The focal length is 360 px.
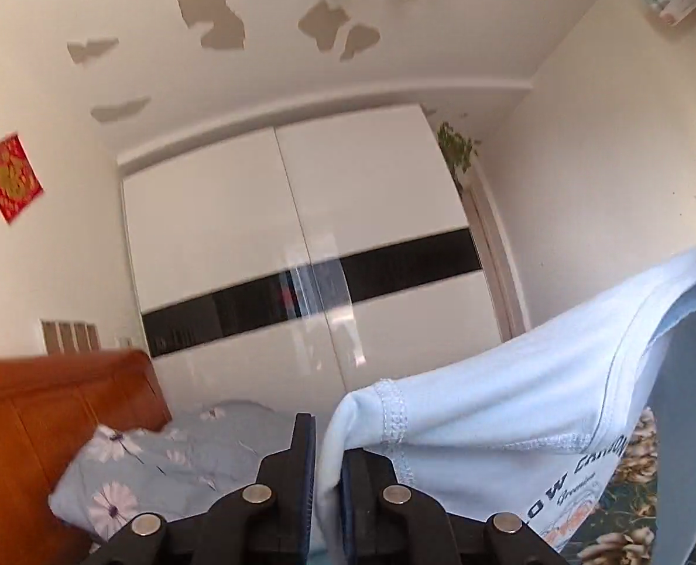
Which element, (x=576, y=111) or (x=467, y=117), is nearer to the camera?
(x=576, y=111)

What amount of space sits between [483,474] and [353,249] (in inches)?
79.86

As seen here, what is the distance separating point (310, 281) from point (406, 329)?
0.63 m

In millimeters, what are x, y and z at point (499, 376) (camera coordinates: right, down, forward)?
(56, 33, 119)

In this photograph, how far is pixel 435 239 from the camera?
2.20m

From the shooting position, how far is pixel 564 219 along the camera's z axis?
2.68 metres

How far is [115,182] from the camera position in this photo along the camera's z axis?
6.660 feet

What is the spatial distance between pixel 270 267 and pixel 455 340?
119.3 centimetres

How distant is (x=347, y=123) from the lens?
2277 millimetres

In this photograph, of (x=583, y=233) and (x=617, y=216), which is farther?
(x=583, y=233)

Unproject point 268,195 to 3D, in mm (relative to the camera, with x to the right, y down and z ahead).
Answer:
(-477, -547, 2141)

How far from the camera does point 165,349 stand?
6.329 feet

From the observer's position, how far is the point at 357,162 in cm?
223.0

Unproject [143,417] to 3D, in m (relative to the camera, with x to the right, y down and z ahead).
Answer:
(-0.923, 0.592, 1.352)

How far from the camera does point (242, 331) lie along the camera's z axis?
199.3cm

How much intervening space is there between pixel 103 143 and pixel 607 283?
378.8 centimetres

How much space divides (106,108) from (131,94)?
0.602 ft

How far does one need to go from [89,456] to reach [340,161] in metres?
2.07

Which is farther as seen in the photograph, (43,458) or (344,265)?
(344,265)

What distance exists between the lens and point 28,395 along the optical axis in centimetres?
69.1

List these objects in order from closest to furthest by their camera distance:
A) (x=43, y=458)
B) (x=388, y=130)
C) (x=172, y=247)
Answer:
(x=43, y=458) < (x=172, y=247) < (x=388, y=130)

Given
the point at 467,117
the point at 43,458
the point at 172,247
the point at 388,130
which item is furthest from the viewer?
the point at 467,117

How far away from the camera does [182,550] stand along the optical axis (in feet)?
0.17
